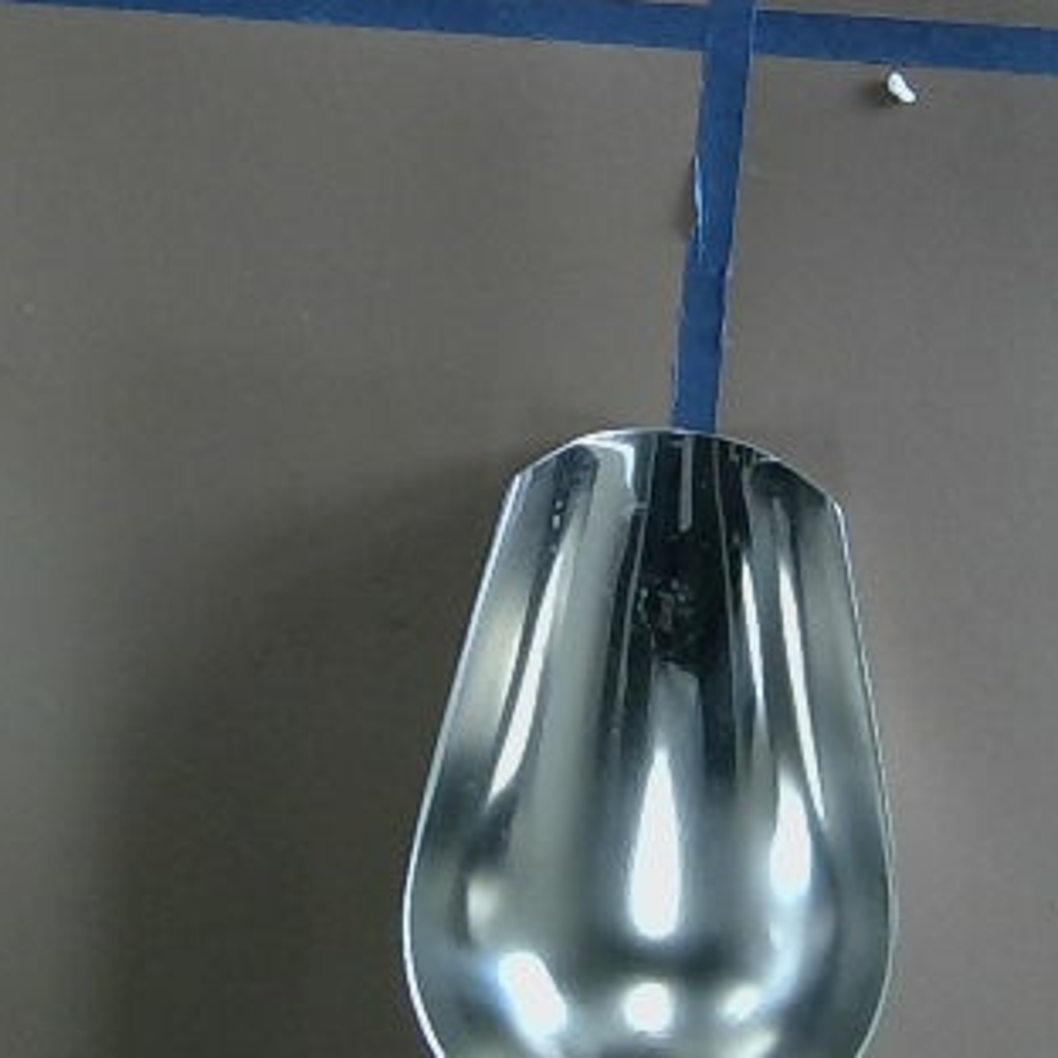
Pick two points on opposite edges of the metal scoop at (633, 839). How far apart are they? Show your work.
Actual span ≈ 9.6 cm
Endpoints: (415, 839), (886, 839)
Span in pixels = 886 - 415 = 471 px
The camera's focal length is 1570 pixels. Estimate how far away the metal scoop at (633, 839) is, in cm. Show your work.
Distance from the camera = focal length * actual span / span in pixels = 1570 * 9.6 / 471 = 32.0 cm
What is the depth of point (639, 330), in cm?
35.0
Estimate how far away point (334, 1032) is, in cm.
35.6
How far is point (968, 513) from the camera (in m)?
0.346
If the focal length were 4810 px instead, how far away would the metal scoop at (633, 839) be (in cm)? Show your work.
Distance from the camera = focal length * actual span / span in pixels = 4810 * 9.6 / 471 = 98.0 cm
